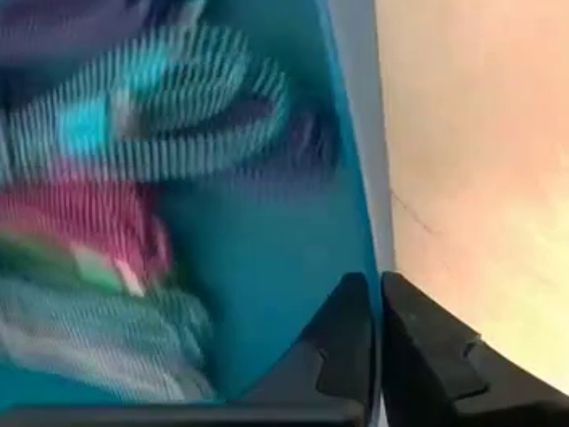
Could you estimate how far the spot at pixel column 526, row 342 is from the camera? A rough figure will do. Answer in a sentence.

The spot at pixel column 526, row 342 sits 15 cm from the camera.

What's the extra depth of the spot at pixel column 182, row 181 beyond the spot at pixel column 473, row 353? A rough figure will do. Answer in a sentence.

Along the depth axis, the spot at pixel column 182, row 181 lies beyond the spot at pixel column 473, row 353 by 7 cm.

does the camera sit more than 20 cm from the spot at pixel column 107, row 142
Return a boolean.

false

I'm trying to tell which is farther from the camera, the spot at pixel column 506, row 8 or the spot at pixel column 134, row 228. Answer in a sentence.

Of the spot at pixel column 506, row 8 and the spot at pixel column 134, row 228, the more remote from the camera is the spot at pixel column 134, row 228.

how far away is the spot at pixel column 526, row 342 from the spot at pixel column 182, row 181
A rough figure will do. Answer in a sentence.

The real-world distance between the spot at pixel column 182, row 181 and the spot at pixel column 526, row 342 is approximately 11 cm.

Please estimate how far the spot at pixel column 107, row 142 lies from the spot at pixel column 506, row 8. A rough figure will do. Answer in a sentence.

A string stretched from the spot at pixel column 107, row 142 to the spot at pixel column 506, row 8 would measure 11 cm.

